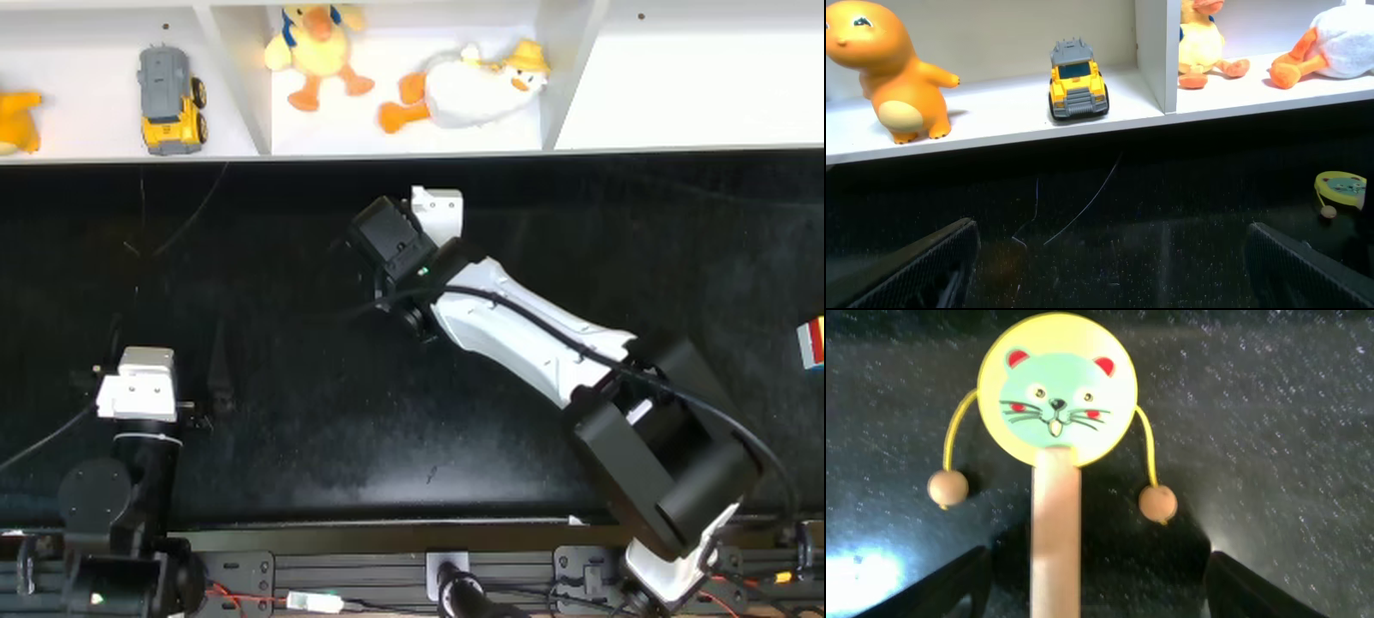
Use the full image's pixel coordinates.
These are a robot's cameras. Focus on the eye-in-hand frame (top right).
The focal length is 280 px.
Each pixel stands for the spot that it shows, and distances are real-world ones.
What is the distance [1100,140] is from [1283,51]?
0.298m

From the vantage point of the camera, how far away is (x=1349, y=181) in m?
0.309

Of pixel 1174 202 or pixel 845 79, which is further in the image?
pixel 845 79

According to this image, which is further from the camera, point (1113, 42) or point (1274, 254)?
point (1113, 42)

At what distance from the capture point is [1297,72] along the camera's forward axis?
0.962 feet

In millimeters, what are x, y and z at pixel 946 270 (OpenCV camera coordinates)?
(-47, 37, 88)

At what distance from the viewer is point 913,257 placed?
77 millimetres

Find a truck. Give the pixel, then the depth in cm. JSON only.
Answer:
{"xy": [1076, 89], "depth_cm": 27.9}

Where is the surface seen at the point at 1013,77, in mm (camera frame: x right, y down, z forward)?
(-131, -126, 455)

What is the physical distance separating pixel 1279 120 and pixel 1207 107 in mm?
245

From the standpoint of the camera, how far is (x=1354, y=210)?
11.20 inches

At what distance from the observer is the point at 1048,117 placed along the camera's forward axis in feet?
1.026

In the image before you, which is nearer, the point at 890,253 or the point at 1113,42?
the point at 890,253

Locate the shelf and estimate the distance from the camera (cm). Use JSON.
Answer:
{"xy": [998, 115], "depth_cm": 33.5}

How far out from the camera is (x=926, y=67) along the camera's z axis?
28.8 cm

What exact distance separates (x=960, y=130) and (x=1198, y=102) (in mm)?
265

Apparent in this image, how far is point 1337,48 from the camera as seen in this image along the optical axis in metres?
0.282

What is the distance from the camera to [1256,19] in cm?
38.0

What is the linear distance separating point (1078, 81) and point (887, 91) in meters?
0.190
